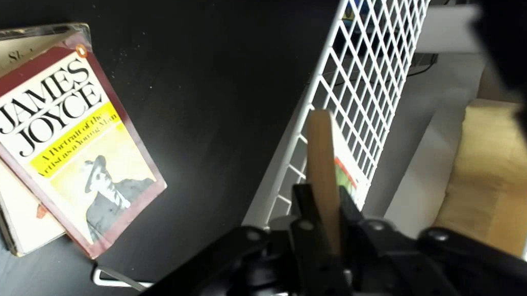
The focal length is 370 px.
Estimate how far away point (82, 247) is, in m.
0.350
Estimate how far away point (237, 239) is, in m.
0.117
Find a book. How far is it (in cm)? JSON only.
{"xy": [45, 112], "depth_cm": 29.2}
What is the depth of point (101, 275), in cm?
40.9
